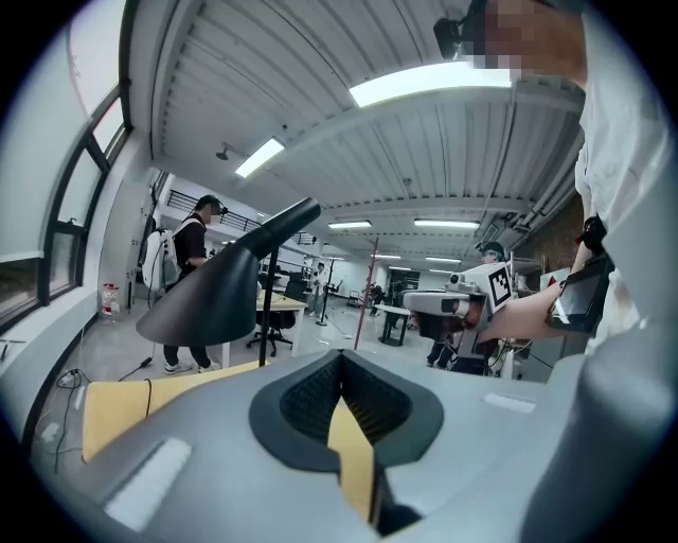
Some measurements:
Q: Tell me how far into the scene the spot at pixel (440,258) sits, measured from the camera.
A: 4.57 metres
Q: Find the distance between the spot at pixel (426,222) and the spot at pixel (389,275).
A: 2.80 metres
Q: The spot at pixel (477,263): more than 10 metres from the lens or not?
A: nope
